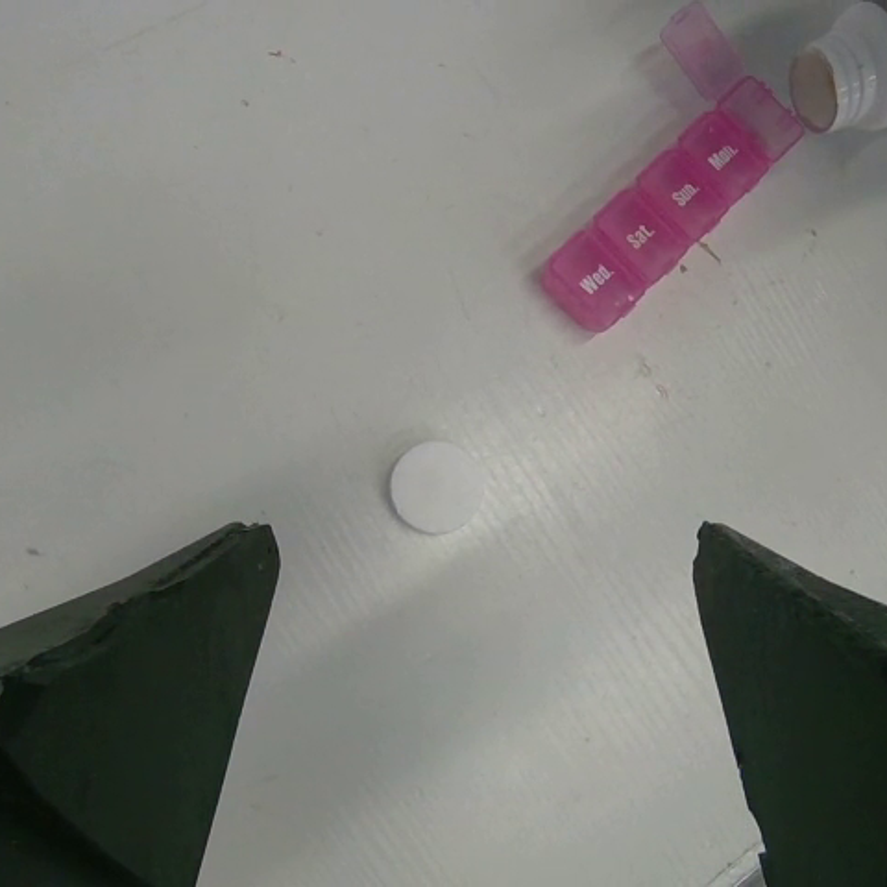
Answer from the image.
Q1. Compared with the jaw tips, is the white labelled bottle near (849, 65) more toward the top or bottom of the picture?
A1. The white labelled bottle near (849, 65) is nearer the top of the picture than the jaw tips.

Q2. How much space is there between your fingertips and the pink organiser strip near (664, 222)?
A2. Close to 21.9 centimetres.

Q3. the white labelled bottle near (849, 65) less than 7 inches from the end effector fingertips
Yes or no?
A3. no

